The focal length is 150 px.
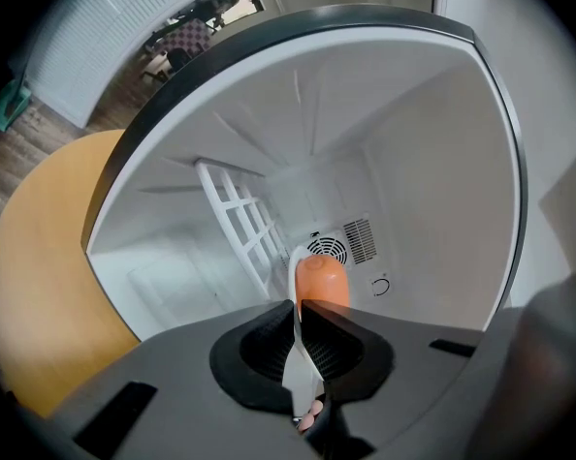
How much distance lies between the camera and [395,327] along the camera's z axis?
0.175ft

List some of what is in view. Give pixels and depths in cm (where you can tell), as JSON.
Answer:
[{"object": "orange food", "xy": [320, 281], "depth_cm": 11.6}, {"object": "white wire shelf", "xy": [241, 218]}]

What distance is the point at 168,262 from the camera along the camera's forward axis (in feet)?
0.711

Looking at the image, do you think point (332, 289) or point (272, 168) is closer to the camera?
point (332, 289)

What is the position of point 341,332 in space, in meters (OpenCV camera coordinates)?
(0.027, 0.053, 0.063)

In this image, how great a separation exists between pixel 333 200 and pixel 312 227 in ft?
0.193

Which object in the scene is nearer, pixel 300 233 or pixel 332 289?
pixel 332 289

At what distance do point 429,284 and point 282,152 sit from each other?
0.865 ft

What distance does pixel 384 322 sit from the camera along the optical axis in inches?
2.34

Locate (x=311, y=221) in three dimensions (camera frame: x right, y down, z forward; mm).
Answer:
(42, -16, 257)

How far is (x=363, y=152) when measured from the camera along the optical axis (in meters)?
0.210

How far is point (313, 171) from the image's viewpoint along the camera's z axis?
23.3cm

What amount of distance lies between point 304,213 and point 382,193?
0.142 meters

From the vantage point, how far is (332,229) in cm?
25.6

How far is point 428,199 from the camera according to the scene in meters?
0.116

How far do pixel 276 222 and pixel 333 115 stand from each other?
157mm

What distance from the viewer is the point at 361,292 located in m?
0.283

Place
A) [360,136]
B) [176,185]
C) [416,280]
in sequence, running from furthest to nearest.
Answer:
[416,280], [360,136], [176,185]
